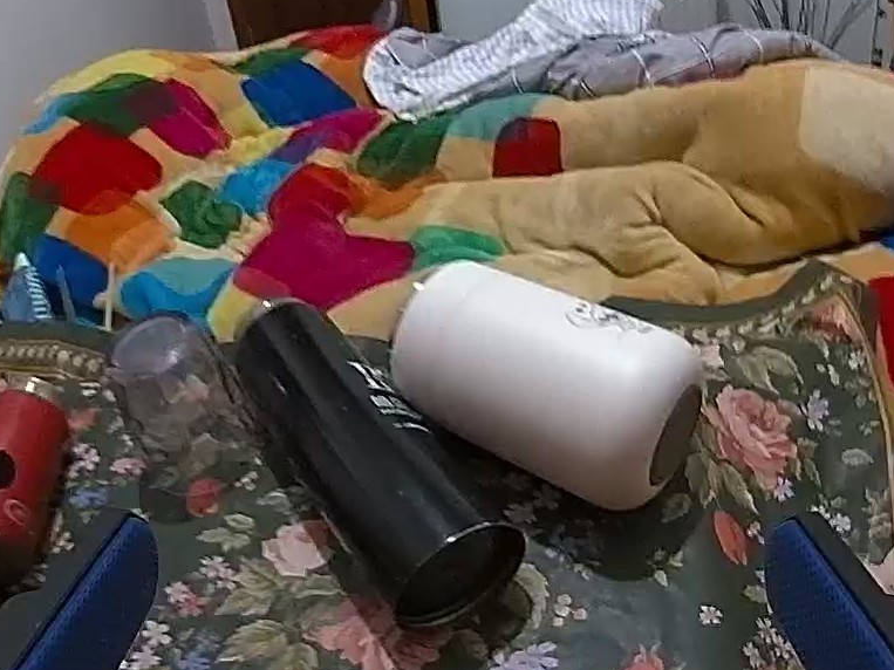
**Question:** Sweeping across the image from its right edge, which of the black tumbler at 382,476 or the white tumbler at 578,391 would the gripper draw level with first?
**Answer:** The white tumbler

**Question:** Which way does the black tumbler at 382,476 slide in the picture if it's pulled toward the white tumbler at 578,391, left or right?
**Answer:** Right

